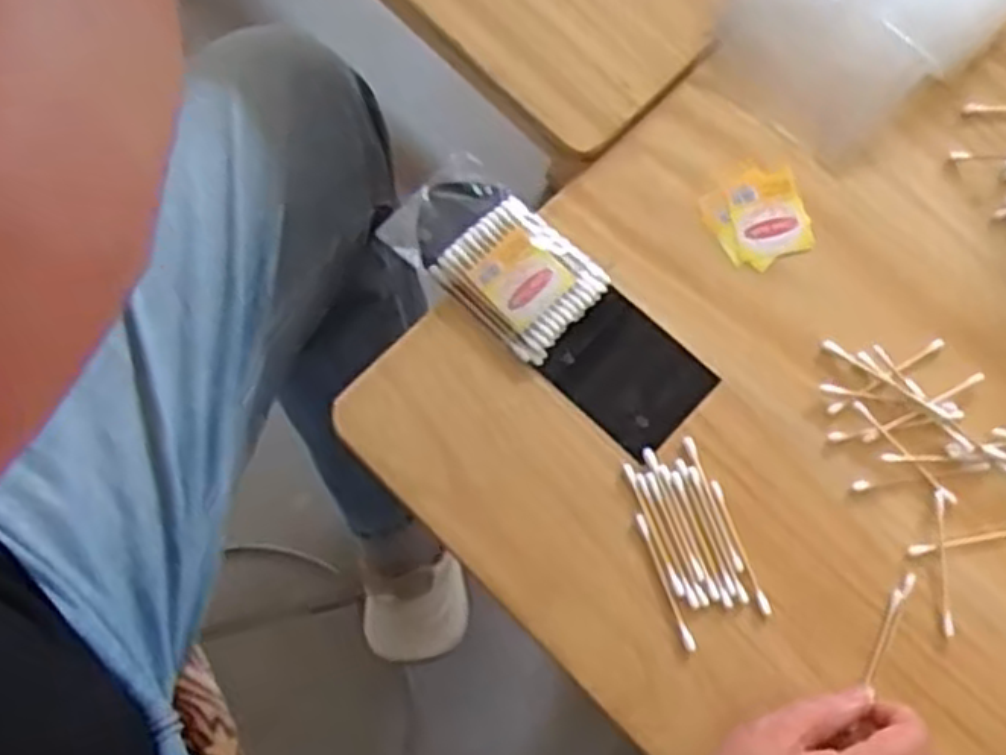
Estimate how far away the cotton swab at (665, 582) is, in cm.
50.5
